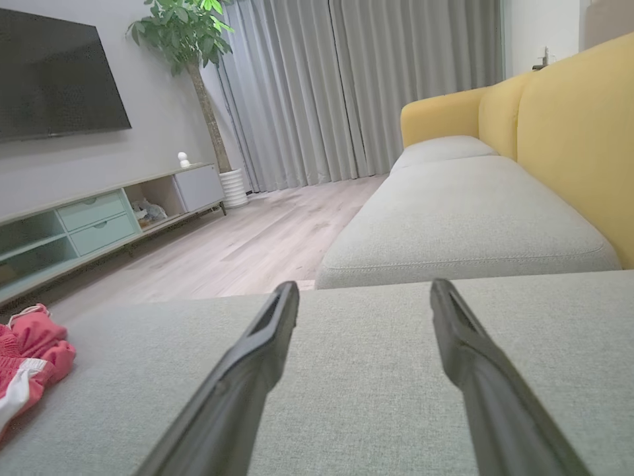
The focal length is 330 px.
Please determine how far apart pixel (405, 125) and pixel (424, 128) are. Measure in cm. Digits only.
17.4
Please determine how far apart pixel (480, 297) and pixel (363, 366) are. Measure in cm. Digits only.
16.7
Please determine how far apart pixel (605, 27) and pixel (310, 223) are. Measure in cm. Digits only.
180.4
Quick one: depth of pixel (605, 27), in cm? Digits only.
113.2
